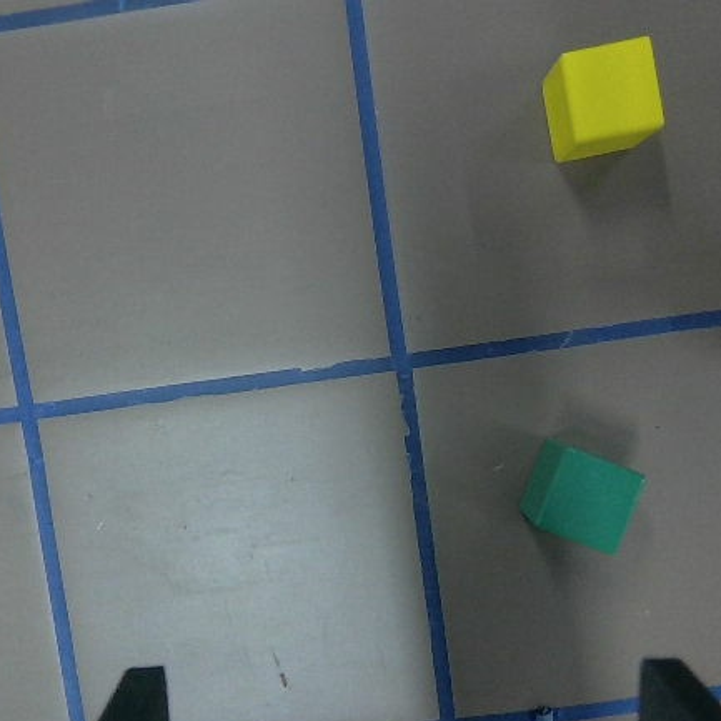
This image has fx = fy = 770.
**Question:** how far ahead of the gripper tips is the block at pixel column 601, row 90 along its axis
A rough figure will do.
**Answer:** about 28 cm

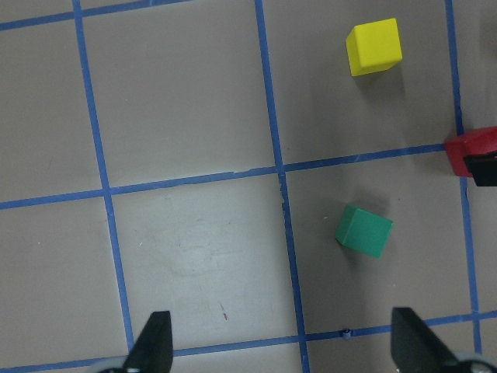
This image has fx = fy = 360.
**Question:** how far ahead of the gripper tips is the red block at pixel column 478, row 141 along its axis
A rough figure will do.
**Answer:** about 28 cm

